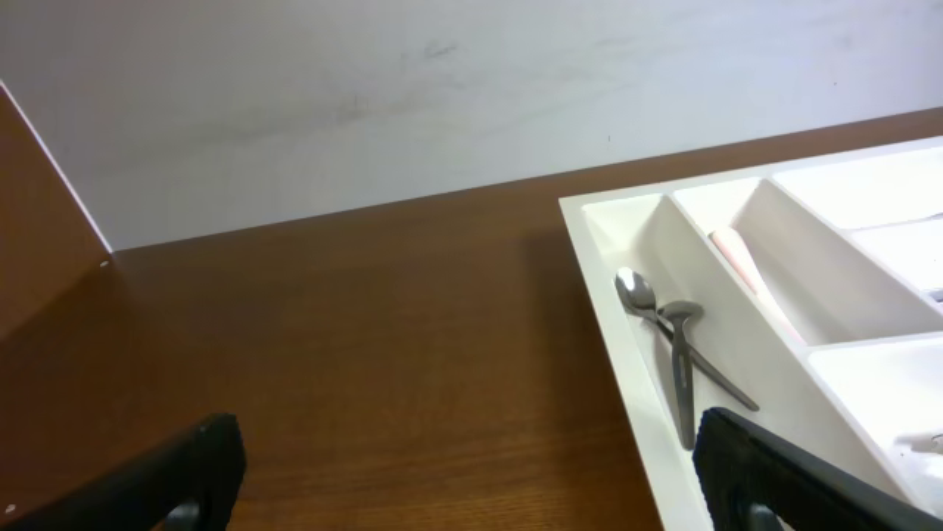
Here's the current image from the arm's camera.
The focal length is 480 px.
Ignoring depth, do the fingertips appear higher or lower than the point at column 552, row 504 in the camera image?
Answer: The fingertips are higher in the camera image.
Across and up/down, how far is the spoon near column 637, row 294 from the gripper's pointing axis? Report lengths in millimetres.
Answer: Shift 129 millimetres right and 113 millimetres down.
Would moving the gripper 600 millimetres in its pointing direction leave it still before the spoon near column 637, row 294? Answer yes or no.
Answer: no
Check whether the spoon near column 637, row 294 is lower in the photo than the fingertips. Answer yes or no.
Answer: No.
